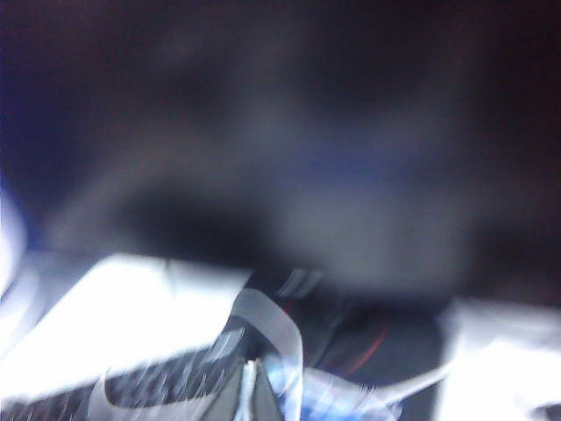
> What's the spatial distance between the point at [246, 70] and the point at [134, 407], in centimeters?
About 34.1 centimeters.
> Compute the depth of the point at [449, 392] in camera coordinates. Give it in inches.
About 15.1 inches.
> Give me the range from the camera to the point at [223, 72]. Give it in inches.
About 9.9 inches.
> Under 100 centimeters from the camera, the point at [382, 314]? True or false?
True.
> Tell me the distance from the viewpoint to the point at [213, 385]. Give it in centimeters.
About 39.8 centimeters.
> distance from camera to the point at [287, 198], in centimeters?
About 29.9 centimeters.
